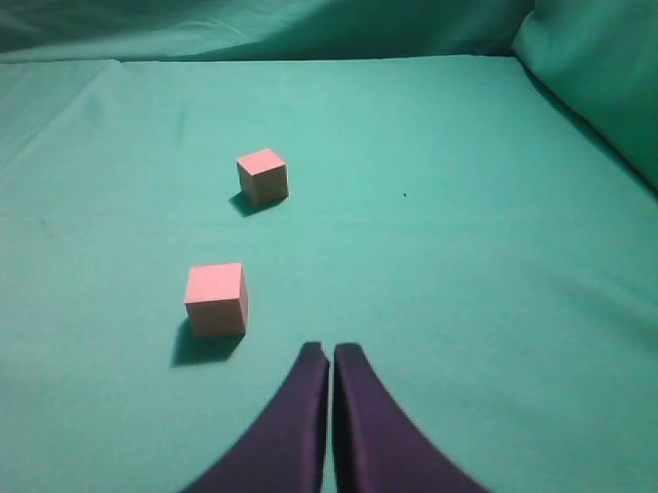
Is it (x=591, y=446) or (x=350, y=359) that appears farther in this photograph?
(x=591, y=446)

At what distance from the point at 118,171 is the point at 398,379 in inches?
12.90

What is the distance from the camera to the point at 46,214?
0.41 m

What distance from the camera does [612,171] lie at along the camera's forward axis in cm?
41.4

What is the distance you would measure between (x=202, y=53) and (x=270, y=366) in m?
0.53

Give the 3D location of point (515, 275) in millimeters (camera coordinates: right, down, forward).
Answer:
(119, 31, 326)

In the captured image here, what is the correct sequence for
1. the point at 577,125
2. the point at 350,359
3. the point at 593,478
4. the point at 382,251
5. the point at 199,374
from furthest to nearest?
the point at 577,125
the point at 382,251
the point at 199,374
the point at 593,478
the point at 350,359

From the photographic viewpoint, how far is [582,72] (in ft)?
1.56

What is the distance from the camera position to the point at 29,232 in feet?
1.29

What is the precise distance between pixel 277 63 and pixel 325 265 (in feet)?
1.33

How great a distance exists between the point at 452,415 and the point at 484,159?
0.832 feet

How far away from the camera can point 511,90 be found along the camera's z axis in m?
0.55

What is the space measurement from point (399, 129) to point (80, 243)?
0.30 m

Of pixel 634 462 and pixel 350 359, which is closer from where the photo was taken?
pixel 350 359

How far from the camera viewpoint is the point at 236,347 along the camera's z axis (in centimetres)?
29.4

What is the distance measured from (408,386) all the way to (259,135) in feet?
1.04

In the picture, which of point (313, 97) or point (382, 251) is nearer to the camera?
point (382, 251)

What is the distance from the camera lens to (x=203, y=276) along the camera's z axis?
29.3 cm

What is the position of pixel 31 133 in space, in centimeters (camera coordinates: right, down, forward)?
(-31.4, -9.9, 53.2)

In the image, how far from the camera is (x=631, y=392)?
0.839ft

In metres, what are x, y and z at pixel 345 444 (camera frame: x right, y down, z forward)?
(0.002, 0.036, 0.085)

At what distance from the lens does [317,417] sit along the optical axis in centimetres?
8.4

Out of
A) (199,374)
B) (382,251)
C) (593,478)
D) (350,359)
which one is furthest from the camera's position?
(382,251)
